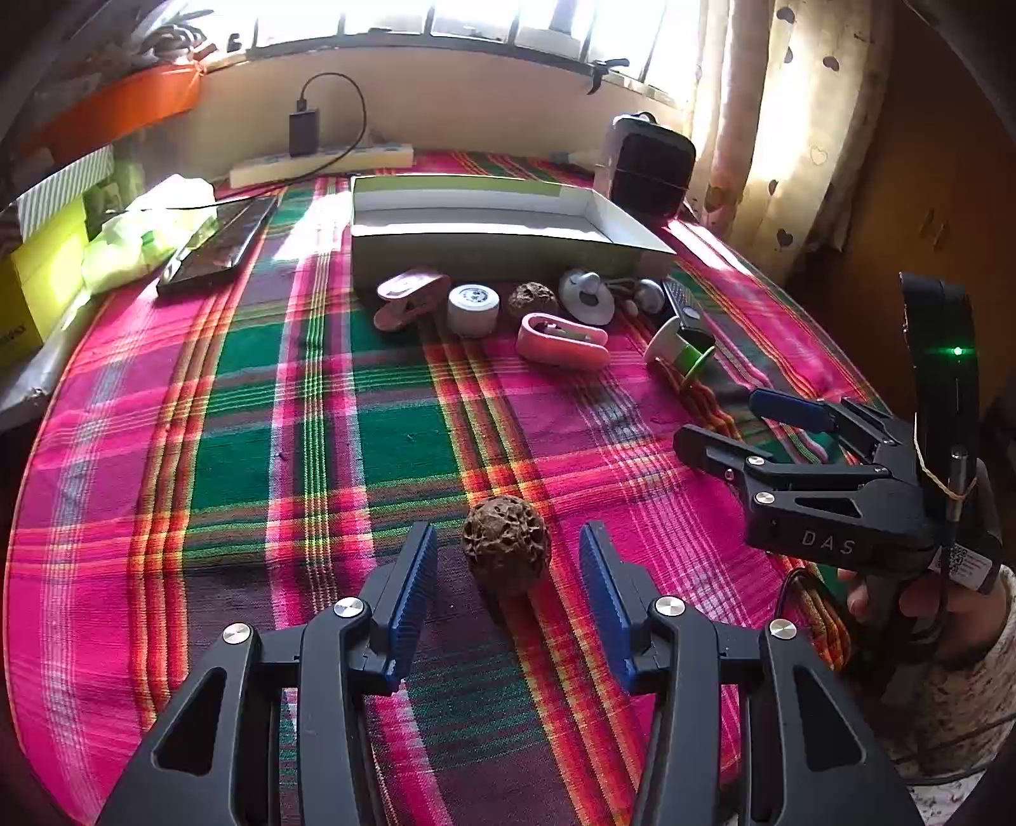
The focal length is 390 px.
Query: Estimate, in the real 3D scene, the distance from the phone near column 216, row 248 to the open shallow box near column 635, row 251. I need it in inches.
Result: 13 in
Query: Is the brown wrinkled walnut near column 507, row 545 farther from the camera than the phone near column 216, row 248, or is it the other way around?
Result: the phone
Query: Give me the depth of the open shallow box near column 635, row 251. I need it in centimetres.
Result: 26 cm
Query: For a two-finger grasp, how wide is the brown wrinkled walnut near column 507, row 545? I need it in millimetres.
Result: 27 mm
